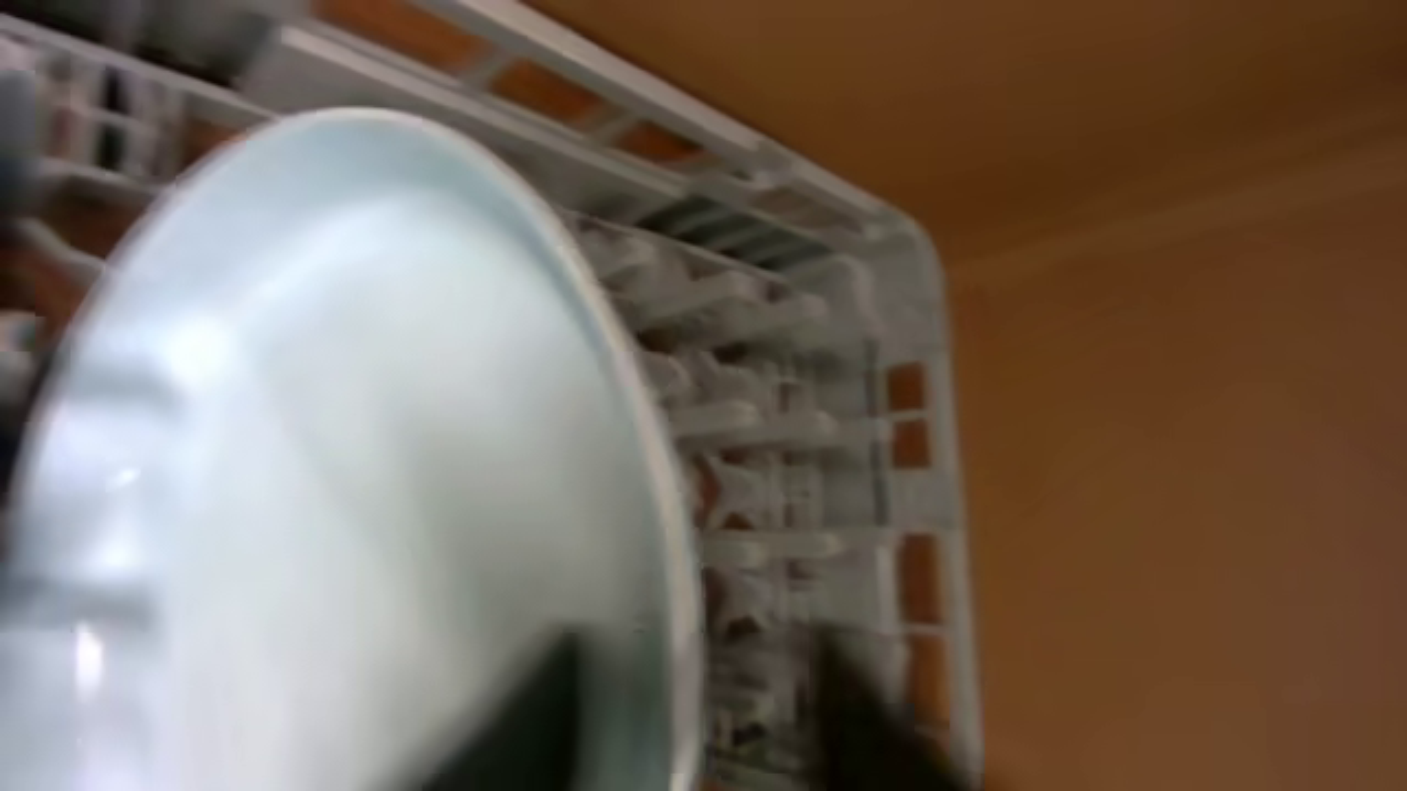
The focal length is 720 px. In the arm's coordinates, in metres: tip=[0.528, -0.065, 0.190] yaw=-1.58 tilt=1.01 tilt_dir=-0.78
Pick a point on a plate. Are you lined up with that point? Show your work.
Plate: pixel (330, 440)
Where the gripper would land if lowered straight down: (434, 622)
Offset right in the image ≈ -0.012 m
Offset up in the image ≈ 0.039 m
Image right, in the arm's axes = (cos(yaw), sin(yaw)) = (cos(-1.58), sin(-1.58)) = (-0.009, -1.000)
Image up, in the arm's axes = (-sin(yaw), cos(yaw)) = (1.000, -0.009)
Move = offset right × image right + offset up × image up = -0.012 × (-0.009, -1.000) + 0.039 × (1.000, -0.009) = (0.039, 0.012) m
New position = tip + move = (0.528, -0.065) + (0.039, 0.012) = (0.567, -0.053) m
Distance to move = √(0.039² + 0.012²) = 0.041 m
Lined up (within 0.02 m)? 0.041 ≥ 0.02, so no
